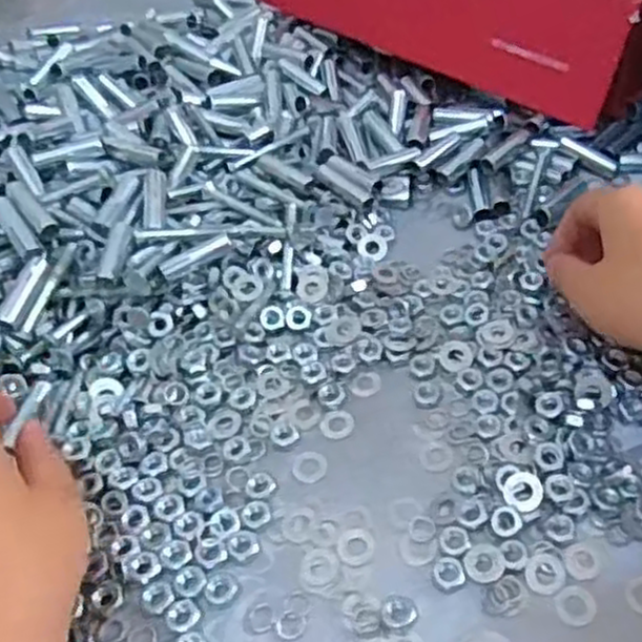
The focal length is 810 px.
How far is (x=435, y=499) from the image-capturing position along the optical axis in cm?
35.5

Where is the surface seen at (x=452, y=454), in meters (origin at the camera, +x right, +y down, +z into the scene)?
(0.060, 0.061, 0.369)

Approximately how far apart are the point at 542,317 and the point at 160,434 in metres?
0.196

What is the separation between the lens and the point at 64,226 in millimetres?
452

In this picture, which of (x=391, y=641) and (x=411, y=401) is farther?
(x=411, y=401)

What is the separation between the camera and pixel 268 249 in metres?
0.453

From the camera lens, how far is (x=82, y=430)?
0.403 m

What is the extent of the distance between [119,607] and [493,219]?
28.0 centimetres

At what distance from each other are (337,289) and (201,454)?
0.115 metres

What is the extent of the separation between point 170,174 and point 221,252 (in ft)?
0.210

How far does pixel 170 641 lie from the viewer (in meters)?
0.331

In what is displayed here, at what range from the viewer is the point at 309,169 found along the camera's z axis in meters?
0.485

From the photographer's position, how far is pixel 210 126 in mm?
511

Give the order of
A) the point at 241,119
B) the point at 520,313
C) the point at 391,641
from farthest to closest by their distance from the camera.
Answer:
the point at 241,119 → the point at 520,313 → the point at 391,641

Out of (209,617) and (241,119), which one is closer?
(209,617)

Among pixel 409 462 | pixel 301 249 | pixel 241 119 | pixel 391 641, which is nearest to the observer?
pixel 391 641

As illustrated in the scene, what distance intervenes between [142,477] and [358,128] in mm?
259

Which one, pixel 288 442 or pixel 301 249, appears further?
pixel 301 249

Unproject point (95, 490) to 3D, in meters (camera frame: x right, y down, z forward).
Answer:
(-0.100, 0.075, 0.378)

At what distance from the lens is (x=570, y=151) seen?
19.12 inches

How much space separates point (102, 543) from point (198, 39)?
0.391 meters

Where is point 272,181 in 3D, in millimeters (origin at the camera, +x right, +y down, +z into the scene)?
(-28, -83, 485)

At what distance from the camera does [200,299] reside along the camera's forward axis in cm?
44.5
